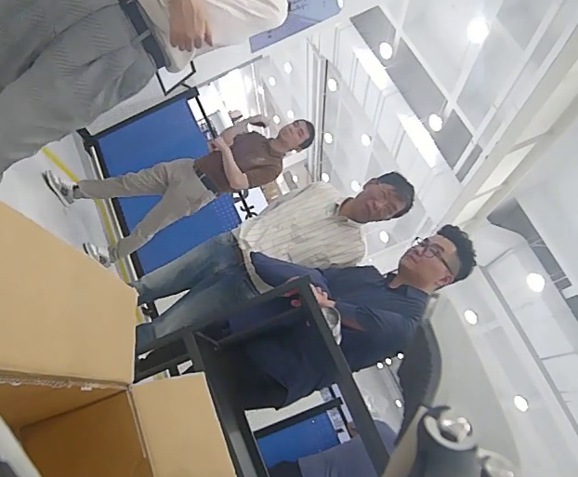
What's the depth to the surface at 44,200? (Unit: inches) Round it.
94 in
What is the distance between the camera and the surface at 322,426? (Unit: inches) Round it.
117 in
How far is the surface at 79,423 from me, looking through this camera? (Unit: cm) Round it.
49 cm
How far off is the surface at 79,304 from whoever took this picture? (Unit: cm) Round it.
38 cm
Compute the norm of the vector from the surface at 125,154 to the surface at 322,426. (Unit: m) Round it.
2.60 m
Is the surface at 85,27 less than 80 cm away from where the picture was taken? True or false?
false
